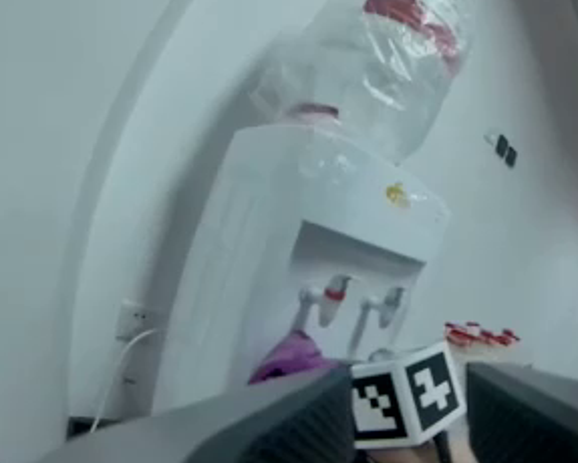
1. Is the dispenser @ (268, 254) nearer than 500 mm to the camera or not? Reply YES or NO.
YES
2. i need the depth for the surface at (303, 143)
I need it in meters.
I'd say 0.320 m.
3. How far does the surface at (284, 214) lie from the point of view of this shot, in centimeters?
It's roughly 32.0 cm from the lens.
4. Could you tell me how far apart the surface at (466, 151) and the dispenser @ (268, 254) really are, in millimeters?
1085 mm or so.
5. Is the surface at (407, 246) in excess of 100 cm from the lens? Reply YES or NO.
NO
